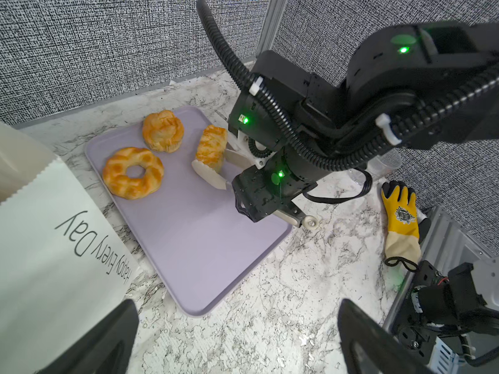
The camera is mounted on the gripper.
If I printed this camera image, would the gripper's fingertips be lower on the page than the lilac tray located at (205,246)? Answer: Yes
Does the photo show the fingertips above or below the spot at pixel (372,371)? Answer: Above
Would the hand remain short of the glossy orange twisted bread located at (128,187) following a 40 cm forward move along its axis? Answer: No
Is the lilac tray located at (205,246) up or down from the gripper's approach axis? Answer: Down
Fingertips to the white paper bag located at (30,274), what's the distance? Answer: About 13 cm
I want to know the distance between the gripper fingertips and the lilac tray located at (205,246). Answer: About 29 cm
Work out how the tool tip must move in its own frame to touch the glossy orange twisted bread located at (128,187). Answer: 19 cm left, 7 cm down and 27 cm forward
